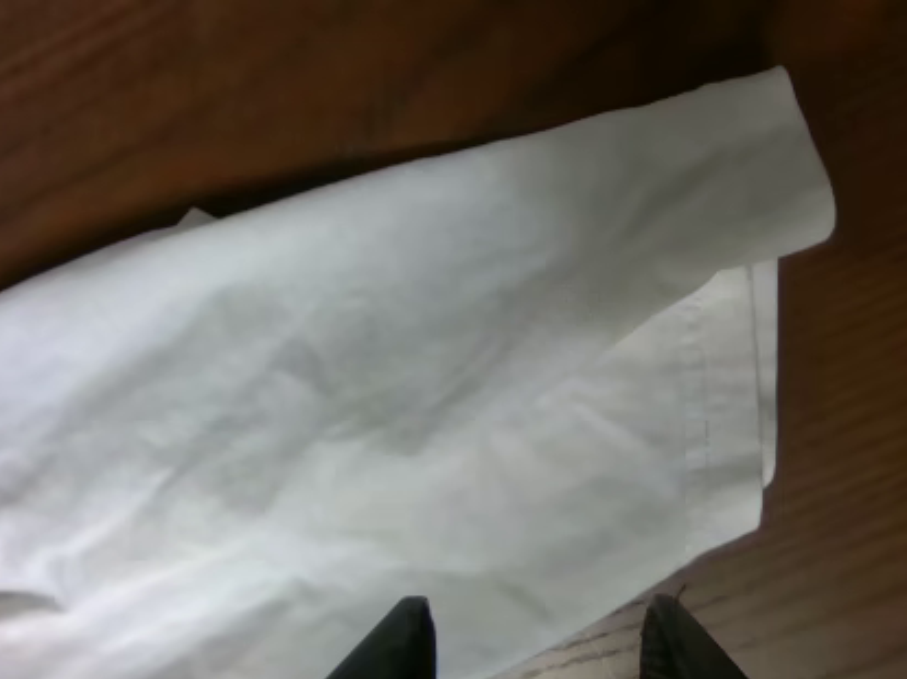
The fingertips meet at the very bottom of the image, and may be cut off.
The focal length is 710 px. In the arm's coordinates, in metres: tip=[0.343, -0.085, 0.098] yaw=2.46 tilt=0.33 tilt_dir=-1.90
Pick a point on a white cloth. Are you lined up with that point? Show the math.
White cloth: pixel (397, 386)
Going straight down, the gripper lands at: (586, 468)
Error right in the picture ≈ -0.053 m
Error up in the picture ≈ 0.023 m
Picture right, in the arm's axes = (cos(yaw), sin(yaw)) = (cos(2.46), sin(2.46)) = (-0.777, 0.630)
Picture up, in the arm's axes = (-sin(yaw), cos(yaw)) = (-0.630, -0.777)
Move = error right * picture right + error up * picture up = -0.053 * (-0.777, 0.630) + 0.023 * (-0.630, -0.777) = (0.027, -0.051) m
Goal = tip + move = (0.343, -0.085) + (0.027, -0.051) = (0.370, -0.136) m
Length of the move = sqrt(0.027^2 + (-0.051)^2) = 0.058 m
Lined up (within 0.02 m)? 0.058 >= 0.02, so no
